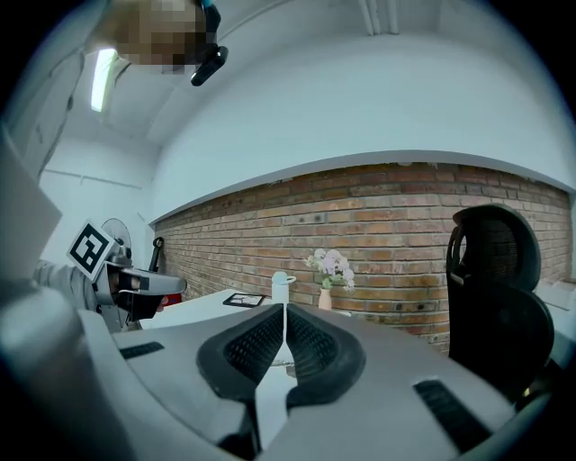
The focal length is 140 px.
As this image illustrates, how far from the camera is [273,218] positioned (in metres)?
0.769

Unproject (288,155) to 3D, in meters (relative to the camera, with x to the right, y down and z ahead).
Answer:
(0.003, -0.354, 0.579)

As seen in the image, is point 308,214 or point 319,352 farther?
point 308,214

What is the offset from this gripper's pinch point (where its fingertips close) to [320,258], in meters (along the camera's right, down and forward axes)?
(0.133, 0.049, 0.398)

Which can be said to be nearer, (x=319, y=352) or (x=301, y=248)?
(x=319, y=352)

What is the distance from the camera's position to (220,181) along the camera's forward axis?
31.15 inches

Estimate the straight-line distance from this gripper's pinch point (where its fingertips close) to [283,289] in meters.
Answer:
0.541

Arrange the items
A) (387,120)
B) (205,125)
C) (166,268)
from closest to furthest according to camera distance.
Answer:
(387,120)
(205,125)
(166,268)

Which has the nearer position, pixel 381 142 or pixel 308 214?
pixel 381 142

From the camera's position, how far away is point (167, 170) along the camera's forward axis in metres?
1.392

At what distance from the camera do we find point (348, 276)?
1.440 ft

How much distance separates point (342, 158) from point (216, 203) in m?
0.970

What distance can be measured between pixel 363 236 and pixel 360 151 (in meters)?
0.351

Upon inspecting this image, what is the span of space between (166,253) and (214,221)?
1312mm

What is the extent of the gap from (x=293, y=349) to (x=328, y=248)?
561 millimetres

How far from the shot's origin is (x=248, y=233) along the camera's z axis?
843 mm

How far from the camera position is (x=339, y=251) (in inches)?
23.38

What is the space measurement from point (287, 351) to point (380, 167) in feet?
2.655

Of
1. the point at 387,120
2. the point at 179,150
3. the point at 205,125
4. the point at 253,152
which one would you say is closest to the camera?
the point at 387,120

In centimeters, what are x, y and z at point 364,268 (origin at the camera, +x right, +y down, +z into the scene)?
(33.3, 16.1, 53.9)

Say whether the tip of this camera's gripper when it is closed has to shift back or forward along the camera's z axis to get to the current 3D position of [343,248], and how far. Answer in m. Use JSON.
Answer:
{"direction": "forward", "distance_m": 0.481}

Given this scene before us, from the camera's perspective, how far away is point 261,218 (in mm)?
807

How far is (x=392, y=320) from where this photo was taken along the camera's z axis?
450mm

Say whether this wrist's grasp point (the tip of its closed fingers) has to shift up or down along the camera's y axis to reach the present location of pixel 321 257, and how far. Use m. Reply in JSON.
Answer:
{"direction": "down", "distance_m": 0.046}

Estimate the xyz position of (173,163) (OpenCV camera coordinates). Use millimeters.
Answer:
(-1447, -868, 1307)

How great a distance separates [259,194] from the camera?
827 mm

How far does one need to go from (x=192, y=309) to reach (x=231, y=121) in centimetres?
122.8
